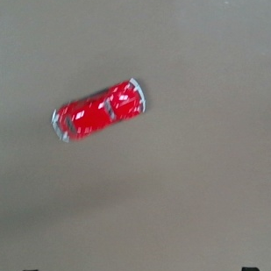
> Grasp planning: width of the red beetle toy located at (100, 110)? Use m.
The red beetle toy located at (100, 110) is roughly 0.044 m across.
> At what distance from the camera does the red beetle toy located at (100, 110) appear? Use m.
Looking through the camera, the red beetle toy located at (100, 110) is about 0.416 m away.
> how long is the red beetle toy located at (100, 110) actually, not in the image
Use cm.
Based on the photo, the length of the red beetle toy located at (100, 110) is estimated at 12.2 cm.
